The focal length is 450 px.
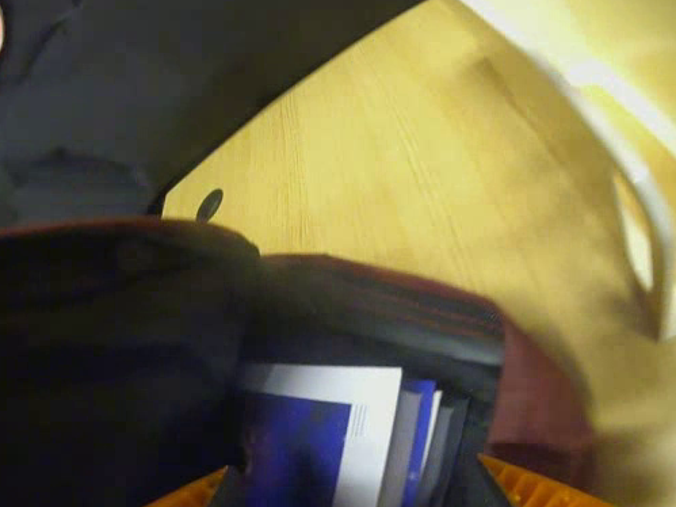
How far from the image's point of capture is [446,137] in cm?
33.2

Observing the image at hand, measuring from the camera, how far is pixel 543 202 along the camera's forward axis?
0.822 feet

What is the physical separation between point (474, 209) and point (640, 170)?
7.77 inches

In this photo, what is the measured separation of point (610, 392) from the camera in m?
0.174

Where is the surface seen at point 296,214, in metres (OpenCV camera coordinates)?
(-0.039, -0.042, 0.410)

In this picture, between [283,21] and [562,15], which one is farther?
[283,21]

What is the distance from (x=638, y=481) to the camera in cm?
14.0

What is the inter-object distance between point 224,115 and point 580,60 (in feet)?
1.481

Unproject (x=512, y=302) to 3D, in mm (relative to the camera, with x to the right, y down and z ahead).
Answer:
(100, 31, 235)

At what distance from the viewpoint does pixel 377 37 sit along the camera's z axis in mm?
481

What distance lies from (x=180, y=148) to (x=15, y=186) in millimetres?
254

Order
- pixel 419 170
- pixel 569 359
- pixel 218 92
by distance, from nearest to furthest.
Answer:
pixel 569 359 < pixel 419 170 < pixel 218 92

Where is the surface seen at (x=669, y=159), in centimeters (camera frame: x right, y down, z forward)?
(19.6, -6.9, 19.8)

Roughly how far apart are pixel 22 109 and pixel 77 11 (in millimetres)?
169

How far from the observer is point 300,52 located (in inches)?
19.30

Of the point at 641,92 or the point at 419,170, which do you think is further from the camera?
the point at 419,170

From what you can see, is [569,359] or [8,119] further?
[8,119]

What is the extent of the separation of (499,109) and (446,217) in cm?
11.5

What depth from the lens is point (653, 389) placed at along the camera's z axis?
159 millimetres

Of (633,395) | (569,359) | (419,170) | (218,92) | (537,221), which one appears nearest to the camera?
(633,395)

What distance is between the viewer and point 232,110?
552 mm

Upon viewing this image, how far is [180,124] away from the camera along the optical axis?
0.544 m

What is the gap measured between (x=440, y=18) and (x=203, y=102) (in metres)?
0.318
